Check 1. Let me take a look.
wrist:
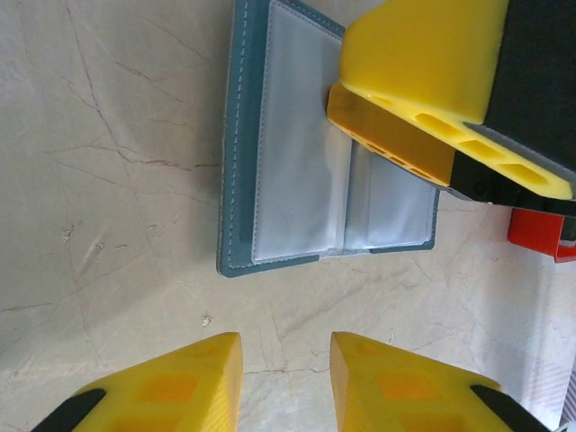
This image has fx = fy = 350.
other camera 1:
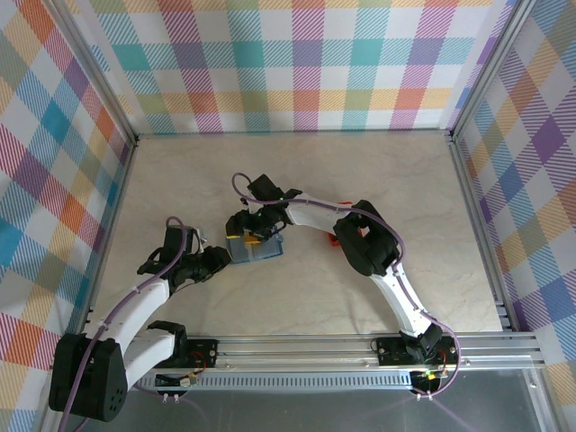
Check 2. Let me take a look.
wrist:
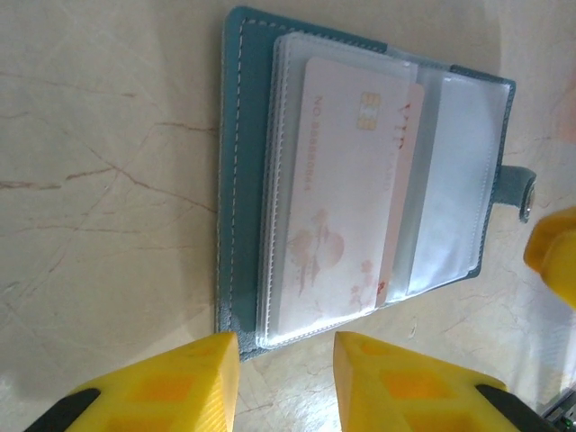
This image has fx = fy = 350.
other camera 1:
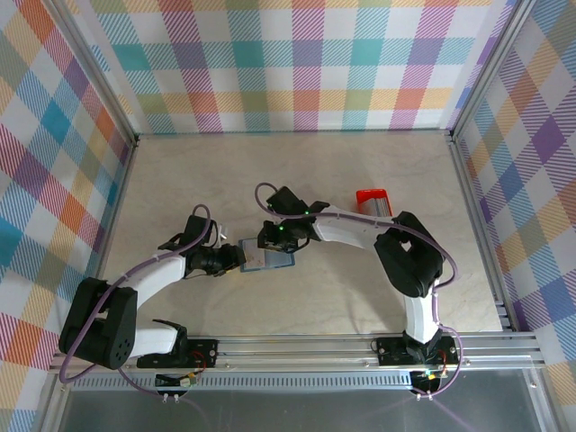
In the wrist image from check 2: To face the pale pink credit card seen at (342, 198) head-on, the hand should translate 1.9 centimetres to the right and 2.7 centimetres up.
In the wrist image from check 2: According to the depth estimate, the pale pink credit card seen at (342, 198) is 11.5 centimetres from the camera.
